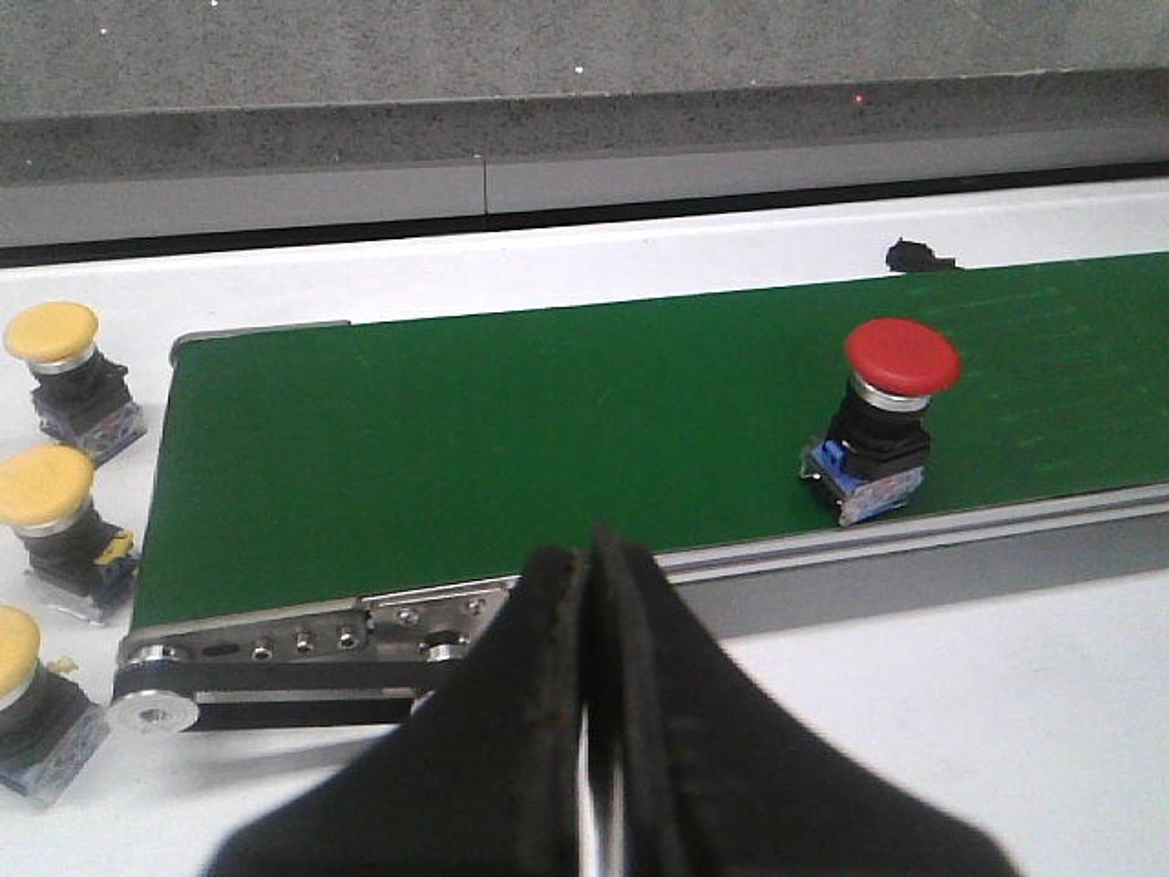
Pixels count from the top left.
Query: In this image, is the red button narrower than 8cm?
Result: yes
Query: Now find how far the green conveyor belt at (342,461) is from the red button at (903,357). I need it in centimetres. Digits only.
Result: 21.9
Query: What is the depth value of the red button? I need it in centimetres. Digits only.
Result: 31.7
